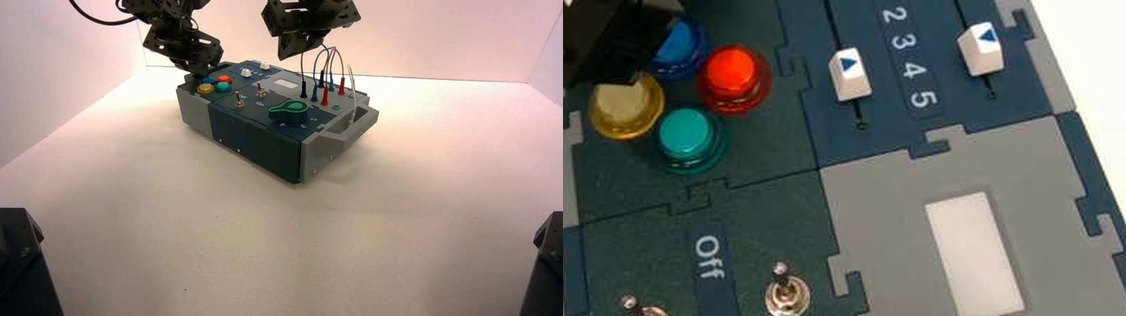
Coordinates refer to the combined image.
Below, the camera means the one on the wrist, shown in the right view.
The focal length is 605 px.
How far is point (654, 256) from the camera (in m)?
0.240
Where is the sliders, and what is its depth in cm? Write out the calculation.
Pixel: (848, 73)
Edge pixels: (842, 49), (855, 98)
Size in the image = √((855 - 842)² + (98 - 49)²) = 51 px
Actual size ≈ 2.1 cm
Depth = focal length · actual size / size in the image = 605 · 2.1 / 51 = 24.9 cm
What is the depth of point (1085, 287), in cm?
22.6
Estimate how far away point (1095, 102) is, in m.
0.341
